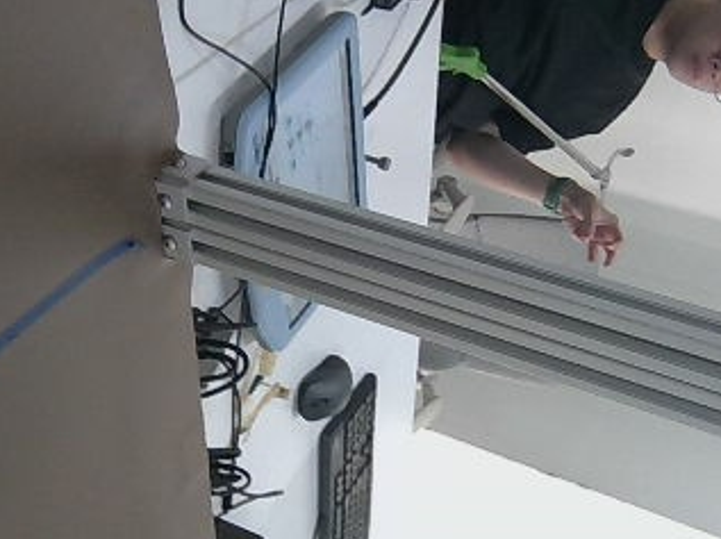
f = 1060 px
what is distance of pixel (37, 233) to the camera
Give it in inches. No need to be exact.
About 23 in
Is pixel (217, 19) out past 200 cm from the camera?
No
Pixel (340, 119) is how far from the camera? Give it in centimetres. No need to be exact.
About 107 cm
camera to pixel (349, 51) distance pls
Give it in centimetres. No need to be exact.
About 104 cm
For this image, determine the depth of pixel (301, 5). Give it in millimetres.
About 988 mm
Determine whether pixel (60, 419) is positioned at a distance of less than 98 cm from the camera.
Yes
